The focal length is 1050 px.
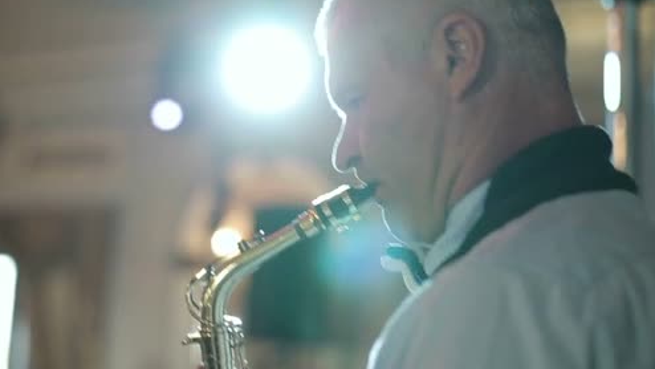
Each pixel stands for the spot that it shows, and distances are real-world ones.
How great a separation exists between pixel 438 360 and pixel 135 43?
5.50 meters

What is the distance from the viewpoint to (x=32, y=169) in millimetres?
6594

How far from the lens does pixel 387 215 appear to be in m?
1.14

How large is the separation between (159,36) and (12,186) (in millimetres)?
1519

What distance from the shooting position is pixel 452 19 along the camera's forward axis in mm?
1035

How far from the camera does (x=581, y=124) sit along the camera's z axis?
1.04 metres

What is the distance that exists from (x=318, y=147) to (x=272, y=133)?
13.0 inches

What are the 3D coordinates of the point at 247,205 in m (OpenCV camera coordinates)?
(-0.46, 0.12, 5.98)

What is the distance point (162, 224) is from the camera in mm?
6088

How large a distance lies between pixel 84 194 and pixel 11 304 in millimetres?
925

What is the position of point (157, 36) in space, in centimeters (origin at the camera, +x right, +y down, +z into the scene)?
(-96, -84, 595)

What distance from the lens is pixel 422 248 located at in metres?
1.14

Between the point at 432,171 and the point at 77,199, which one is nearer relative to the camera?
the point at 432,171

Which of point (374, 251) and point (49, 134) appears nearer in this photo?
point (374, 251)

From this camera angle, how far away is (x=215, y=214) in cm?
597

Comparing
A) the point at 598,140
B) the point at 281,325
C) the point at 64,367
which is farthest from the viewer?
the point at 64,367

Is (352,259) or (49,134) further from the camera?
(49,134)

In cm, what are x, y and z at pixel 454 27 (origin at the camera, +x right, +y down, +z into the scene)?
(12, -15, 103)

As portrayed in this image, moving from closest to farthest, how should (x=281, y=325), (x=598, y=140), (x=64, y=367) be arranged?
(x=598, y=140) → (x=281, y=325) → (x=64, y=367)

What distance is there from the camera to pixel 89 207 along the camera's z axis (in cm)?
632

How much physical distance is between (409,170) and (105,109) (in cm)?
548

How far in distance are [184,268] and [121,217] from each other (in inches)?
21.8

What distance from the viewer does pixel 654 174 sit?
2.29 m
